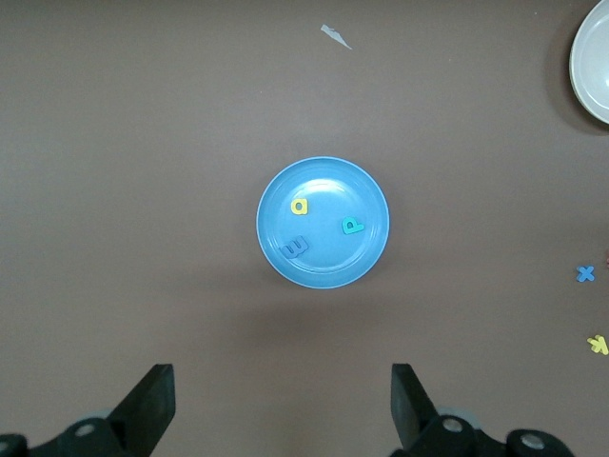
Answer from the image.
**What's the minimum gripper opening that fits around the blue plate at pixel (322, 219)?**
20 cm

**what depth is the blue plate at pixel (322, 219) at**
57 cm

